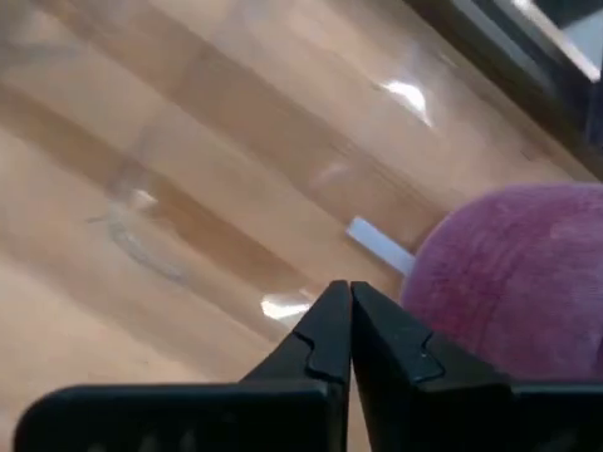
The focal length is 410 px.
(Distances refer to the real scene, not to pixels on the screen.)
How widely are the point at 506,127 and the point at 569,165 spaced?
41 mm

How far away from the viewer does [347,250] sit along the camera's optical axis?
18.3 centimetres

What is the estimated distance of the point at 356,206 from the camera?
183 mm

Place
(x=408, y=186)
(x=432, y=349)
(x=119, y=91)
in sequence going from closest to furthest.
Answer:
(x=432, y=349), (x=119, y=91), (x=408, y=186)

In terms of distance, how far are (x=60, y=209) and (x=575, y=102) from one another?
231mm

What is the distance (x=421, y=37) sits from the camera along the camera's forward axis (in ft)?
0.603

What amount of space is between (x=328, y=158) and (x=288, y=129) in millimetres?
21

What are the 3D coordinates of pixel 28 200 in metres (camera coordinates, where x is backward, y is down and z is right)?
(-0.159, -0.010, -0.105)

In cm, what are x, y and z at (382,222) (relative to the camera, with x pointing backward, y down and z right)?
(-18.6, -0.1, 3.7)

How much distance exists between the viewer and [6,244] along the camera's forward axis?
0.521 ft

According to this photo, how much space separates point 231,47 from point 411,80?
81 millimetres

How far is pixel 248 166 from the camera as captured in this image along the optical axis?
17.4cm

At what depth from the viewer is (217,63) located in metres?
0.169

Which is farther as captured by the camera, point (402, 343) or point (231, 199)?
point (231, 199)

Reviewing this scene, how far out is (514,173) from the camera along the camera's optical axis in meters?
0.196

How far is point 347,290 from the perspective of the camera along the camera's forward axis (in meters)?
0.098

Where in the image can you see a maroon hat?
[560,276]
